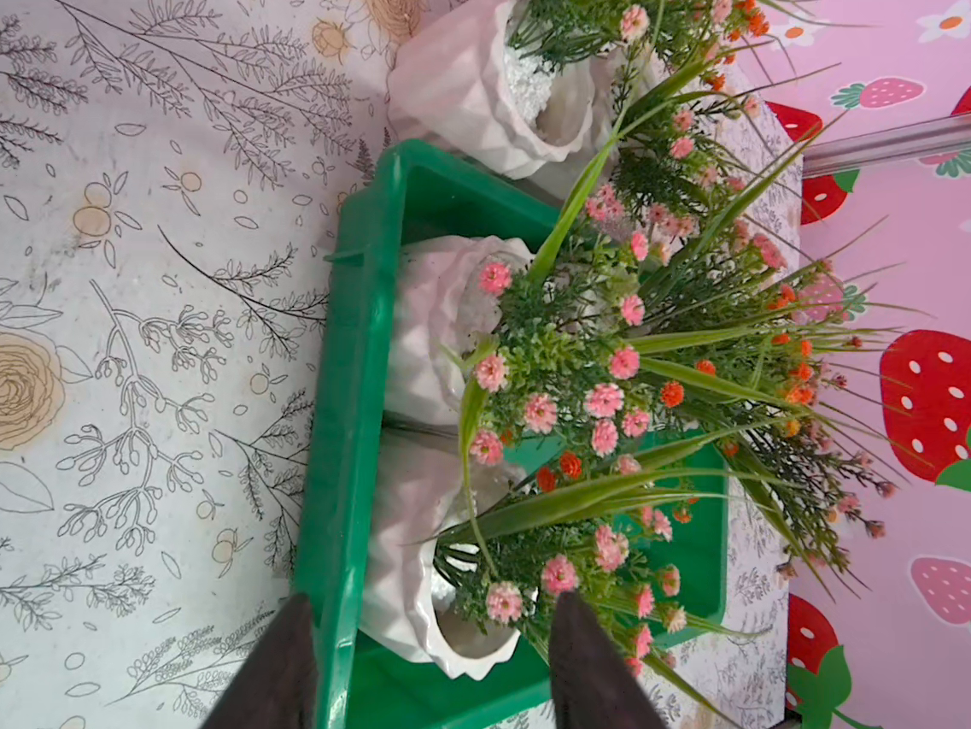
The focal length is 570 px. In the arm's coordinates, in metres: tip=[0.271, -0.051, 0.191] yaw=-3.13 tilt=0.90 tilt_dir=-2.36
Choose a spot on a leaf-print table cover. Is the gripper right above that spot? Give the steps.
Leaf-print table cover: at (36, 2)
Spot straight below the gripper: (137, 460)
Error right in the picture ≈ -0.043 m
Error up in the picture ≈ 0.163 m
Picture right, in the arm's axes = (cos(yaw), sin(yaw)) = (cos(-3.13), sin(-3.13)) = (-1.000, -0.012)
Picture up, in the arm's axes = (-sin(yaw), cos(yaw)) = (0.012, -1.000)
Move = error right · picture right + error up · picture up = -0.043 · (-1.000, -0.012) + 0.163 · (0.012, -1.000) = (0.045, -0.162) m
Target = tip + move = (0.271, -0.051) + (0.045, -0.162) = (0.316, -0.213) m
Distance to move = √(0.045² + (-0.162)²) = 0.168 m
Lined up (within 0.02 m)? 0.168 ≥ 0.02, so no
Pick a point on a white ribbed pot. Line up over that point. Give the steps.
White ribbed pot: at (452, 106)
Spot straight below the gripper: (137, 460)
Error right in the picture ≈ 0.123 m
Error up in the picture ≈ 0.154 m
Picture right, in the arm's axes = (cos(yaw), sin(yaw)) = (cos(-3.13), sin(-3.13)) = (-1.000, -0.012)
Picture up, in the arm's axes = (-sin(yaw), cos(yaw)) = (0.012, -1.000)
Move = error right · picture right + error up · picture up = 0.123 · (-1.000, -0.012) + 0.154 · (0.012, -1.000) = (-0.121, -0.155) m
Target = tip + move = (0.271, -0.051) + (-0.121, -0.155) = (0.150, -0.206) m
Distance to move = √((-0.121)² + (-0.155)²) = 0.197 m
Lined up already (within 0.02 m)? 0.197 ≥ 0.02, so no
